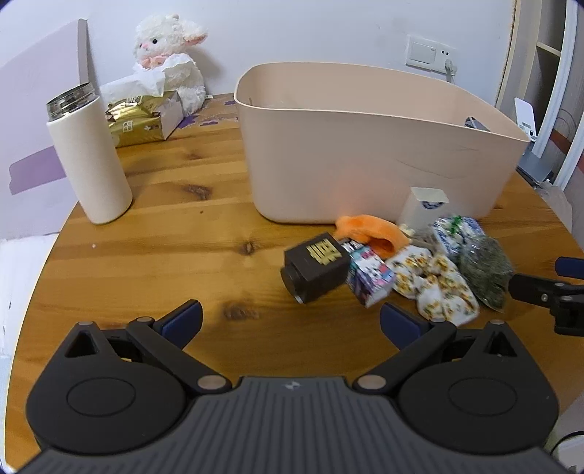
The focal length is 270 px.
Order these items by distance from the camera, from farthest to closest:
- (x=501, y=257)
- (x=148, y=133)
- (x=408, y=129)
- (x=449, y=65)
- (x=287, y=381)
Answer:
1. (x=449, y=65)
2. (x=148, y=133)
3. (x=501, y=257)
4. (x=408, y=129)
5. (x=287, y=381)

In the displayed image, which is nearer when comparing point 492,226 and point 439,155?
point 439,155

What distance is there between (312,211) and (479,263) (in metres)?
0.156

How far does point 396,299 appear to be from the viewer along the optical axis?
20.3 cm

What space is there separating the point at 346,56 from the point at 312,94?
1.122 feet

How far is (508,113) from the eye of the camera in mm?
672

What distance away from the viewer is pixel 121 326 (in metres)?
0.179

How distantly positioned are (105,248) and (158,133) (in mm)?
237

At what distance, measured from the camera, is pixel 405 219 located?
0.224m

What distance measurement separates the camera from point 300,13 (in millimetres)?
453

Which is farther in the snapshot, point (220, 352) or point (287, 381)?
point (220, 352)

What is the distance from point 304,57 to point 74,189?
55.5 cm

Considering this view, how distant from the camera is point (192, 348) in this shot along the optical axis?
0.174m

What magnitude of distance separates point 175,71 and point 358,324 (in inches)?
19.64

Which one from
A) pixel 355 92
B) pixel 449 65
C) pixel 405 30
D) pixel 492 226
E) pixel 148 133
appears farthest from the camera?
pixel 449 65

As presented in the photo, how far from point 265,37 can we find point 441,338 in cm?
64.6

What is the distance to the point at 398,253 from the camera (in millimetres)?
211

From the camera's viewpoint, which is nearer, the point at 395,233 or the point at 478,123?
the point at 395,233

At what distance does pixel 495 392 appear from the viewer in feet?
0.146

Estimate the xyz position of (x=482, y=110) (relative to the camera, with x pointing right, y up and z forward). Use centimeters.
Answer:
(24.3, 16.7, 26.2)

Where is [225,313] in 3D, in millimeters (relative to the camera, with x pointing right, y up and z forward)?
(-52, -56, 195)

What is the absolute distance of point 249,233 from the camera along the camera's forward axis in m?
0.252

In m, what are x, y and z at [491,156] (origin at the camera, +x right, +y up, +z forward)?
(0.175, 0.073, 0.187)
